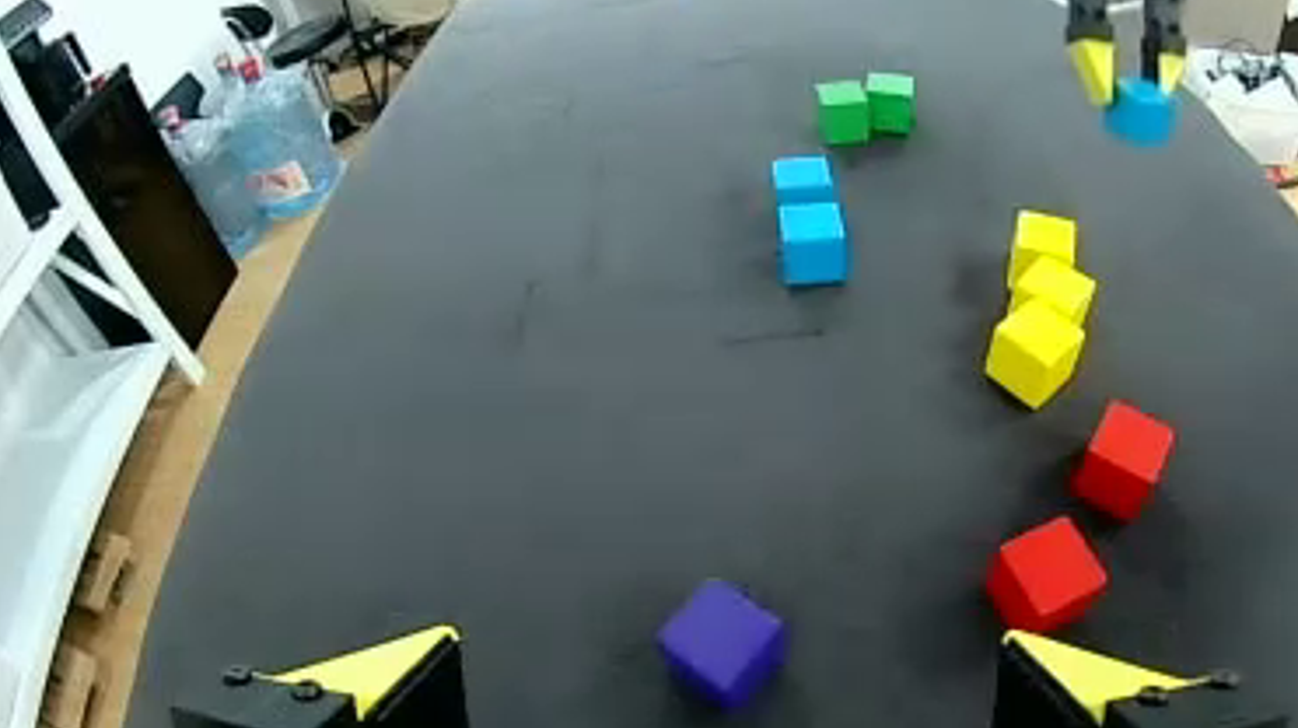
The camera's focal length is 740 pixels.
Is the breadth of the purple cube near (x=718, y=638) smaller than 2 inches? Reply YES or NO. YES
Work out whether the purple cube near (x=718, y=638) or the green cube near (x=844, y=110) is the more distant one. green cube
